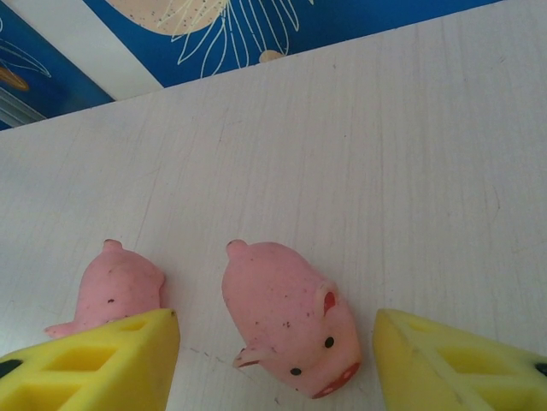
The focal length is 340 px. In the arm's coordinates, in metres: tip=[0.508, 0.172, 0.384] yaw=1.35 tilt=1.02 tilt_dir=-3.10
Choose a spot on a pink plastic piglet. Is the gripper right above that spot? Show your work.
Pink plastic piglet: pixel (286, 308)
Where the gripper would land: (276, 325)
Gap right in the image ≈ 0.007 m
Gap up in the image ≈ 0.003 m
Image right, in the arm's axes = (cos(yaw), sin(yaw)) = (cos(1.35), sin(1.35)) = (0.219, 0.976)
Image up, in the arm's axes = (-sin(yaw), cos(yaw)) = (-0.976, 0.219)
Move = gap right × image right + gap up × image up = 0.007 × (0.219, 0.976) + 0.003 × (-0.976, 0.219) = (-0.001, 0.007) m
New position = tip + move = (0.508, 0.172) + (-0.001, 0.007) = (0.507, 0.179) m
Length of the move = √((-0.001)² + 0.007²) = 0.007 m
Lined up (within 0.02 m)? 0.007 < 0.02, so yes
